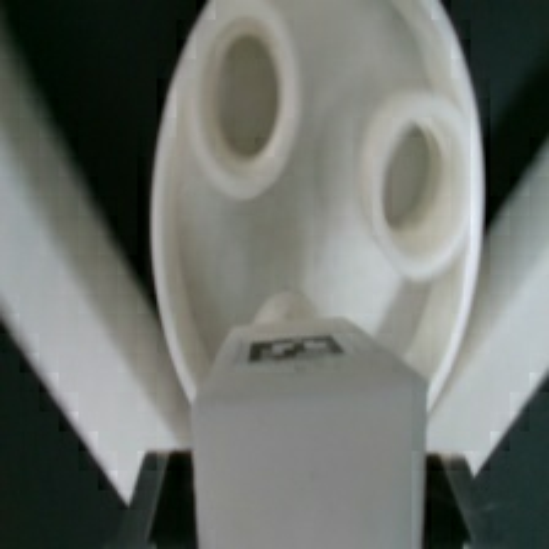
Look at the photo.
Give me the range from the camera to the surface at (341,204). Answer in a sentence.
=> The z-distance from the camera to the surface at (341,204) is 140 millimeters.
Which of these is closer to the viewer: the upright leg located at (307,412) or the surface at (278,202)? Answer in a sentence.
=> Checking the upright leg located at (307,412) against the surface at (278,202), the one with less depth is the upright leg located at (307,412).
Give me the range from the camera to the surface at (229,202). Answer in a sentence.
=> Seen from the camera, the surface at (229,202) lies at a depth of 139 millimeters.
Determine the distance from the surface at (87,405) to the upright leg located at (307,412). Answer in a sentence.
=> The actual distance between the surface at (87,405) and the upright leg located at (307,412) is close to 89 millimeters.
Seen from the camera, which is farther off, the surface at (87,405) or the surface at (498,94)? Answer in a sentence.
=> Checking the surface at (87,405) against the surface at (498,94), the farther from the camera turns out to be the surface at (498,94).
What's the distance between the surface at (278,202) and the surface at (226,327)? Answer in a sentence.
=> The vector from the surface at (278,202) to the surface at (226,327) has a length of 32 millimeters.
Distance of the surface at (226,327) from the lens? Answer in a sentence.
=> The distance between the lens and the surface at (226,327) is 144 millimeters.
